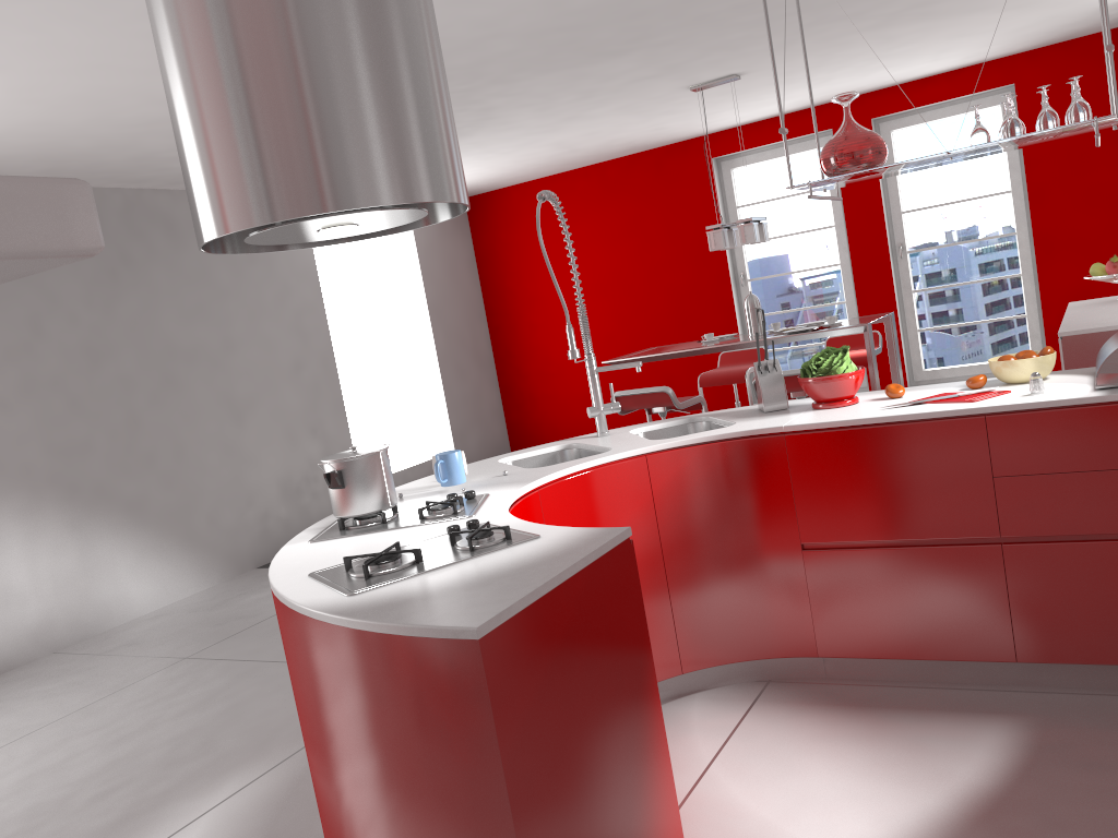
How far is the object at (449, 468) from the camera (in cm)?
298.6
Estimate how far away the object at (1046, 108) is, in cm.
296.6
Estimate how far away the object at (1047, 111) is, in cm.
287.3
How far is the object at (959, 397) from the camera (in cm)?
305.5
